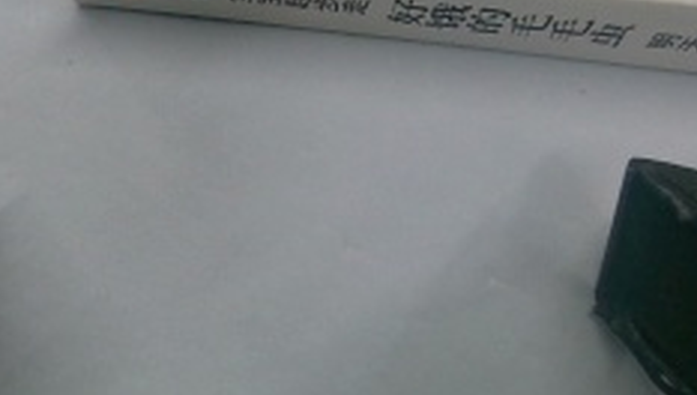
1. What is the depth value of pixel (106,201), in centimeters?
9.6 centimeters
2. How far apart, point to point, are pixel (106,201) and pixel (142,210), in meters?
0.006 meters
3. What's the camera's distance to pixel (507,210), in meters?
0.108 meters
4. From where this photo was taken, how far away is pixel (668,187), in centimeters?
8.0 centimeters
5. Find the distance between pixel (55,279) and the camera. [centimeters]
9.1 centimeters
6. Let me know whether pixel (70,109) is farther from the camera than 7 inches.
nope
